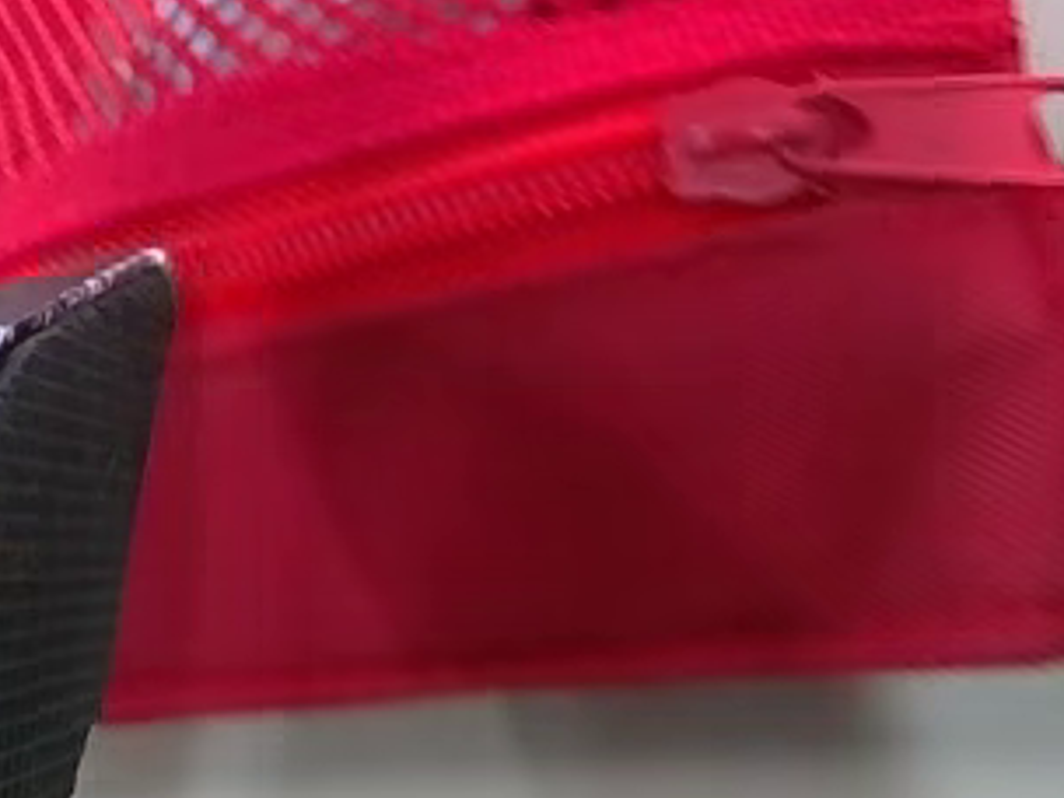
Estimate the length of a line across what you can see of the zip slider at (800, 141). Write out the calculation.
True size ≈ 2.6 cm
Endpoints: (666, 141), (1048, 141)
Apparent size = 1048 − 666 = 382 px
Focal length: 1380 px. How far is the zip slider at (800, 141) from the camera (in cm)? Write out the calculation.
Depth = focal length × true size ÷ apparent size = 1380 × 2.6 ÷ 382 = 9.4 cm
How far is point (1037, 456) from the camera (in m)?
0.090
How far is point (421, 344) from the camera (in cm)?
10.5
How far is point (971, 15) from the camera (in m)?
0.099
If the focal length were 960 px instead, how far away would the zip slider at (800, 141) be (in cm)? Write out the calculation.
Depth = focal length × true size ÷ apparent size = 960 × 2.6 ÷ 382 = 6.5 cm
